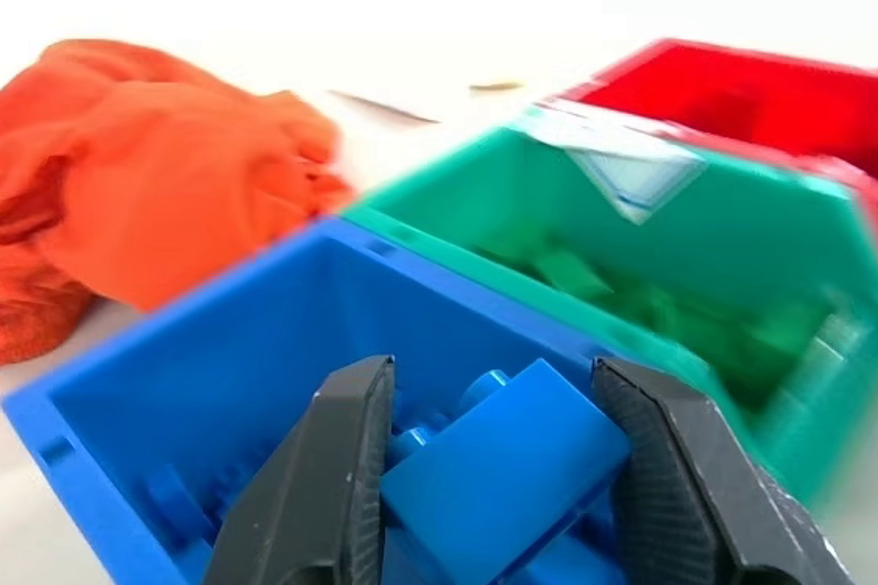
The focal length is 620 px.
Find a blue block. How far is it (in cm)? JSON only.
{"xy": [490, 475], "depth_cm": 7.9}
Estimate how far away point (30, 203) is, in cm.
28.1
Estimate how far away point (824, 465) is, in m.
0.18
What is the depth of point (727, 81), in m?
0.33
